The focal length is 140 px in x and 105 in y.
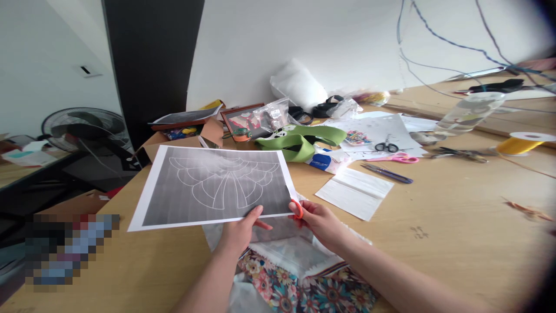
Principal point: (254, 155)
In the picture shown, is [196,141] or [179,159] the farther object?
[196,141]

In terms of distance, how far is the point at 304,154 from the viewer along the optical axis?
42.4cm

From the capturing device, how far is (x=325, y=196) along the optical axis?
363 millimetres

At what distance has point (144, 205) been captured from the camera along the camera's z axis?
0.689ft

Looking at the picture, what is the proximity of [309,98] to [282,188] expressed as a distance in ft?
2.724

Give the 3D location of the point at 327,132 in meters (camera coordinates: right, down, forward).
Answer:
(0.234, -0.097, 0.435)

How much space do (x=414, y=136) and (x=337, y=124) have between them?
285mm

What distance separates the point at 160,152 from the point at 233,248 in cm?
27.7

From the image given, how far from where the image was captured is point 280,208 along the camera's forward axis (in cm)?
28.2

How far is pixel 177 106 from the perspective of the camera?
921 mm

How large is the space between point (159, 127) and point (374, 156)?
2.681 ft

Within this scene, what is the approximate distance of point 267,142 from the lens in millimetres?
501

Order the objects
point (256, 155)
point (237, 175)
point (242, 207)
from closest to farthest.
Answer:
point (242, 207)
point (237, 175)
point (256, 155)

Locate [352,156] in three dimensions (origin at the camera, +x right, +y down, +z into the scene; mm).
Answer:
(351, 2, 486)

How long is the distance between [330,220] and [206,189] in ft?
0.796

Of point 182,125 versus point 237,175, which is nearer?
point 237,175

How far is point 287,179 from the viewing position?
1.074 ft

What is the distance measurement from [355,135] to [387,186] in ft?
0.989

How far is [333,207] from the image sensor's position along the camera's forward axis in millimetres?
335

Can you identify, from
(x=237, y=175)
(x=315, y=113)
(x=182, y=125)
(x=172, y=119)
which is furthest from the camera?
(x=315, y=113)

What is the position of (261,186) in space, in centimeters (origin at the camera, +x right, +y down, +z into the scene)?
(1.7, 9.4, 32.0)

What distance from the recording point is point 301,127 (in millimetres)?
541

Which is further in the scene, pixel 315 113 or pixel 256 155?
pixel 315 113
